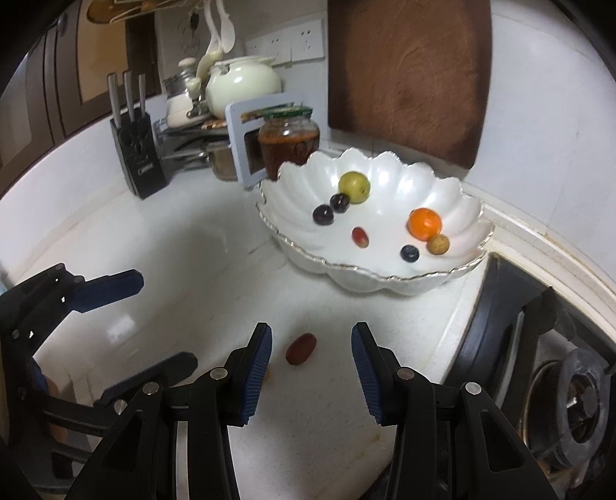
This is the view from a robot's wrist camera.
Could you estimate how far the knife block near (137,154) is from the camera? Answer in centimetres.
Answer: About 39.4 cm.
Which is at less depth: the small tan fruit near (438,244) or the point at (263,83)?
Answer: The small tan fruit near (438,244).
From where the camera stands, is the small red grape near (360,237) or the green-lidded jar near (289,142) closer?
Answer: The small red grape.
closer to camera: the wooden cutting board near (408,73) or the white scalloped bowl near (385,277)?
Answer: The white scalloped bowl.
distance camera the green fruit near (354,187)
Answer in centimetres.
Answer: About 32.2 cm.
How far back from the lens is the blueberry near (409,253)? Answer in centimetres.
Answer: About 24.9 cm.
